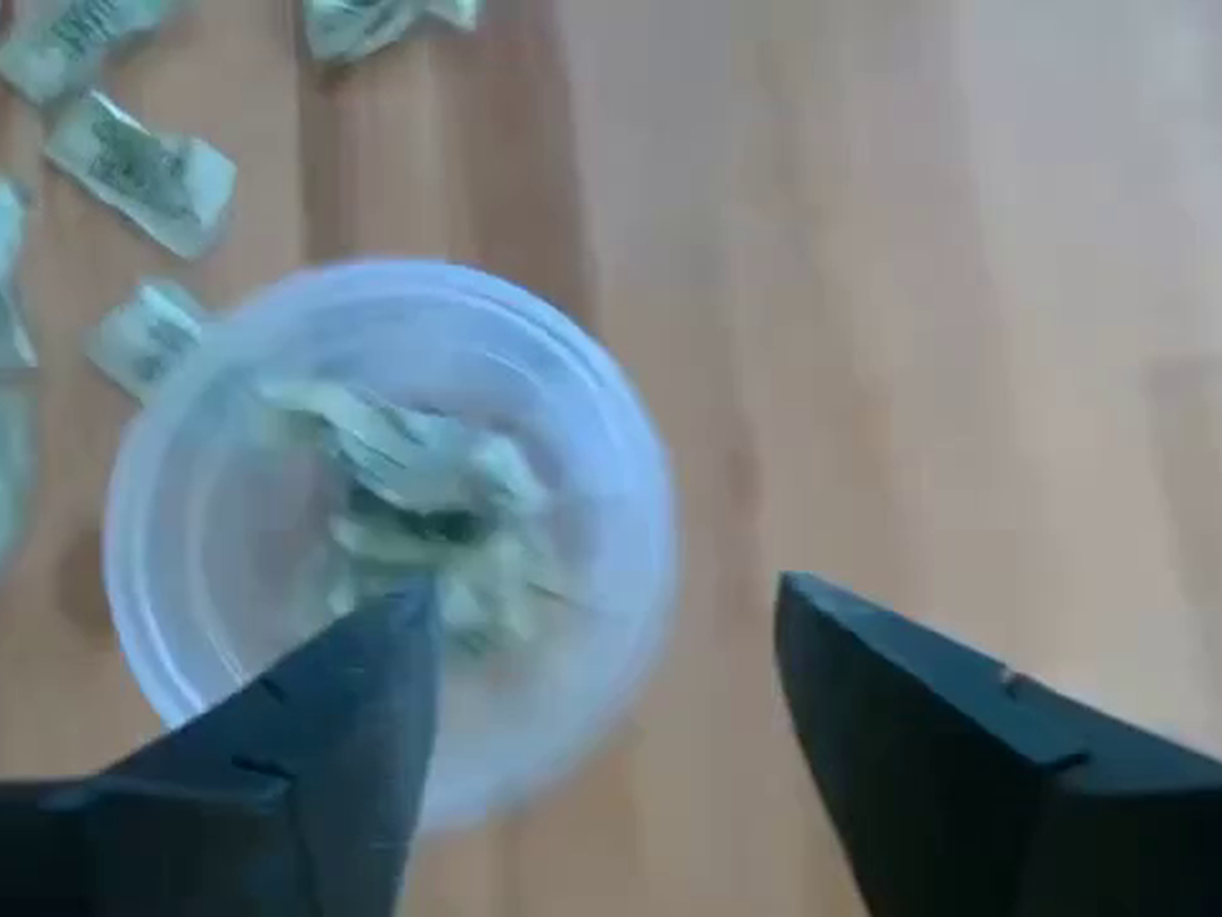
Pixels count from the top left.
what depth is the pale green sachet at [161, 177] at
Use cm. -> 24.8 centimetres
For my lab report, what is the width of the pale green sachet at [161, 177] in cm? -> 2.7 centimetres
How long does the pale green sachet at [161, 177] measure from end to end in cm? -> 6.0 centimetres
